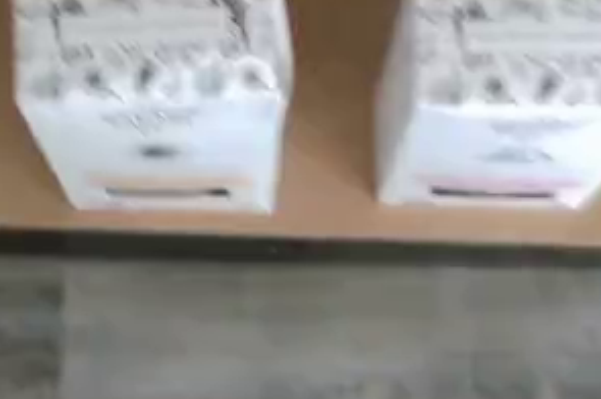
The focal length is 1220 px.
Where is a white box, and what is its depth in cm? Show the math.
Position in the image: (153, 80)
Opposite edges: (17, 92), (290, 92)
Apparent size = 290 - 17 = 273 px
Actual size ≈ 12.4 cm
Depth = focal length · actual size / apparent size = 1220 · 12.4 / 273 = 55.4 cm
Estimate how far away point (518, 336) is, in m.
0.790
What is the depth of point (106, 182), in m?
0.674
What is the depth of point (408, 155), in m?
0.633
